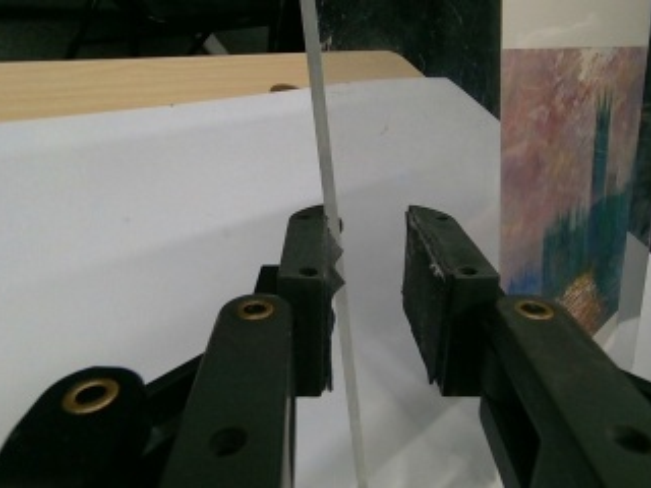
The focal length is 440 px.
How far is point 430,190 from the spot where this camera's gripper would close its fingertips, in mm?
20

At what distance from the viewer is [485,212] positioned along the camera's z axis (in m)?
0.143

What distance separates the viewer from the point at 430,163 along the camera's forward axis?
0.354ft

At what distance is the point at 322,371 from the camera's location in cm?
8.6

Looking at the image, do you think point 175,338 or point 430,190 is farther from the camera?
point 175,338

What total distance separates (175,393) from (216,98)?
0.414 m

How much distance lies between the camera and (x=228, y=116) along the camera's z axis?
39.1 cm

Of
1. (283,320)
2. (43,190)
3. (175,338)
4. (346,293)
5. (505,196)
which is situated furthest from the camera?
(43,190)

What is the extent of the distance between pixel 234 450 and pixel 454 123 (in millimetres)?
94

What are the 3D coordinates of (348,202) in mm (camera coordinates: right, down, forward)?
(5, -9, 92)

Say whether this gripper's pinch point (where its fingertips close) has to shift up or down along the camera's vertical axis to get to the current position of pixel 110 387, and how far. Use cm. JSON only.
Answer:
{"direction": "down", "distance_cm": 1.7}

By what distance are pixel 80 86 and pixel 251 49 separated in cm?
121.2

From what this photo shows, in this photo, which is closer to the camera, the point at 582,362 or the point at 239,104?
the point at 582,362

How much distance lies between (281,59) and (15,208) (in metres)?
0.355

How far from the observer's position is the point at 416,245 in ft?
0.318

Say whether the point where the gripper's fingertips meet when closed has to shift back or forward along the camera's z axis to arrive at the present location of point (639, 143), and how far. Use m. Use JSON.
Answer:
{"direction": "forward", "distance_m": 0.105}

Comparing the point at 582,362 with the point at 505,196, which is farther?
the point at 505,196

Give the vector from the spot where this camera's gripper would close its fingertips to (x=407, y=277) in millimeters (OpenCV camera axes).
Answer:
(6, 6, -9)

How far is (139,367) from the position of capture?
0.234m

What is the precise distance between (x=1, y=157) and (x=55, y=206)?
5.3 centimetres

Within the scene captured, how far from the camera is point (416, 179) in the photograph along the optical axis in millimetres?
104

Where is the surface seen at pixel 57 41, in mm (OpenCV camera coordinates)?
(-834, -633, 1398)

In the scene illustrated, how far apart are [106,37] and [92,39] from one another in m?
0.065

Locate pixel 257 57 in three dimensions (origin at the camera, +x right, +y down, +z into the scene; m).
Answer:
(-0.079, -0.216, 0.514)

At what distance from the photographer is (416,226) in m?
0.099

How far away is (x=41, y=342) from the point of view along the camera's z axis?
0.744 feet

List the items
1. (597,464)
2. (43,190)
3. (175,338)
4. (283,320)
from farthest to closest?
(43,190) → (175,338) → (283,320) → (597,464)
